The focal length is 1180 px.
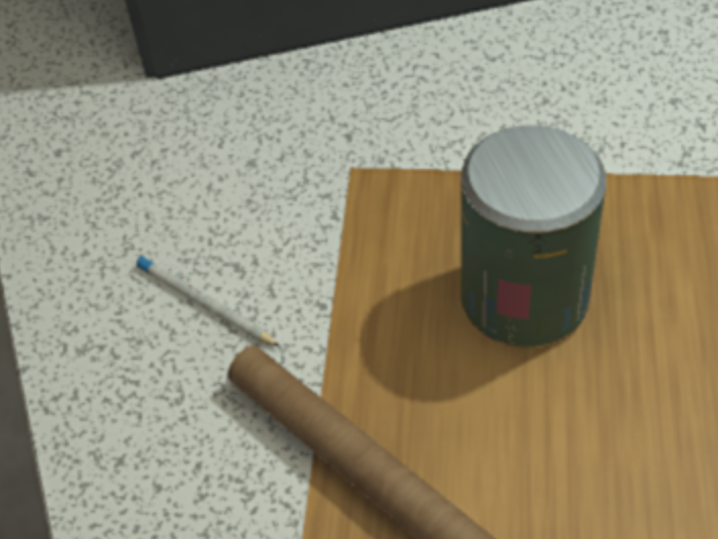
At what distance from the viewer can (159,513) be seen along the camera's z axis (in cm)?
62.3

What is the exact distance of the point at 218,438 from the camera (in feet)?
2.13

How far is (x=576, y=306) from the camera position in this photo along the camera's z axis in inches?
25.63

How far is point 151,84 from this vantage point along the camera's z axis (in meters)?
0.83
